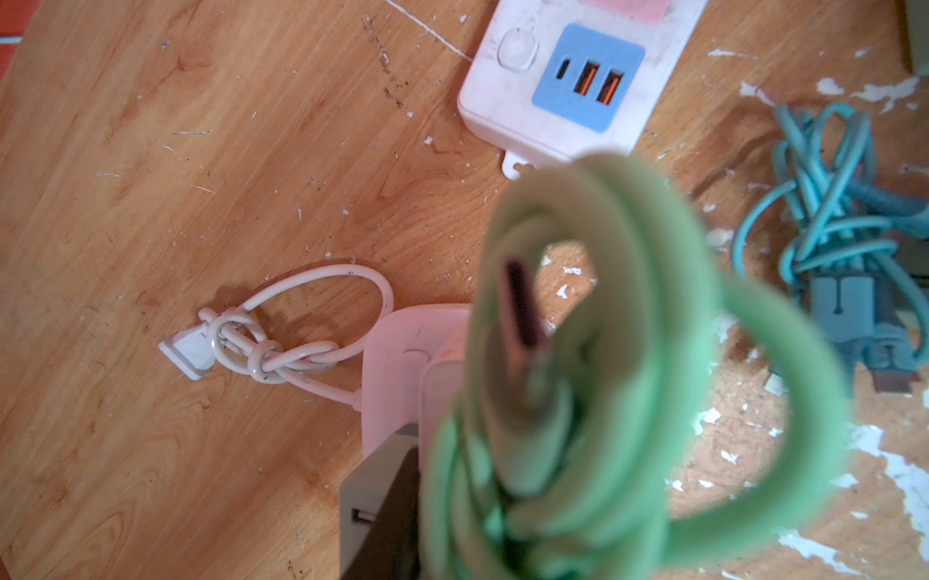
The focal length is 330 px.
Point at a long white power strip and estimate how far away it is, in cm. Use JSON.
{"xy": [572, 67], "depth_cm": 13.5}
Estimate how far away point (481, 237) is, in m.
0.177
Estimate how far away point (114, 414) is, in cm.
25.3
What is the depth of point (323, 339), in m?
0.203
